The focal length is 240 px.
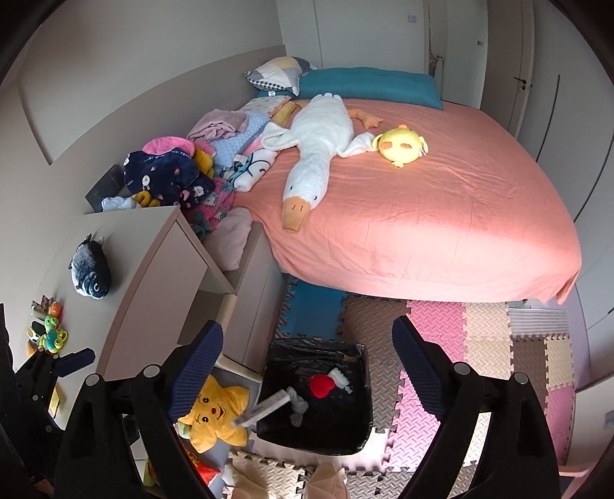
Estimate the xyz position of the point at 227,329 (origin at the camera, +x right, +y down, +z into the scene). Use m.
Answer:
(-0.219, 0.197, 0.600)

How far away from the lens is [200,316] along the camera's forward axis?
59.5 cm

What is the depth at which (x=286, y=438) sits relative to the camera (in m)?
0.593

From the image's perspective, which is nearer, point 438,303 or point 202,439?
point 202,439

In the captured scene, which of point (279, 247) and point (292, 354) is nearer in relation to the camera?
point (292, 354)

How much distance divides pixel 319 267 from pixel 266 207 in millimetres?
302

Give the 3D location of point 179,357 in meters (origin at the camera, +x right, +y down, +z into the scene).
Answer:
(-0.051, 0.040, 0.078)

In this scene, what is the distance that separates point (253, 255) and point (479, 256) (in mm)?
776

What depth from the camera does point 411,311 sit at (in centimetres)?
94.7

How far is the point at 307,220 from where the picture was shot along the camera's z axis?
0.746 meters

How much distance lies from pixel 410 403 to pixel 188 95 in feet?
5.523

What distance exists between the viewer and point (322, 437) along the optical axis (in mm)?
646

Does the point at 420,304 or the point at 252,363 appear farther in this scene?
the point at 420,304

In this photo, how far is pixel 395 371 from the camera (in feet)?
2.646

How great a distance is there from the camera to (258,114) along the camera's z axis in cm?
96.8

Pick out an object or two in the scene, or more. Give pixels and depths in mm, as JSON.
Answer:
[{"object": "pink bed", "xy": [441, 192], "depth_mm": 730}, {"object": "white goose plush", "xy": [315, 154], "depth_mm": 765}, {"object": "yellow star cushion", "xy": [215, 418], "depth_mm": 684}, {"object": "crumpled grey scrap", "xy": [297, 407], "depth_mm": 743}, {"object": "yellow chick plush", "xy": [401, 146], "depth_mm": 790}]

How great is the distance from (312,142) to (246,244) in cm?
44.9

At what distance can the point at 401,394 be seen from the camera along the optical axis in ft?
2.449
